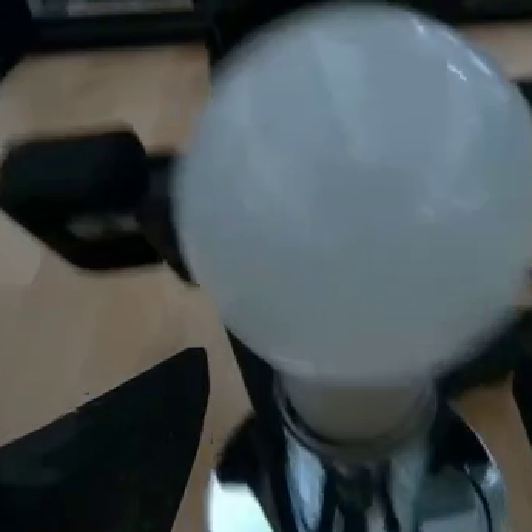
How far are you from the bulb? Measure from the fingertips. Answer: 5.3 centimetres
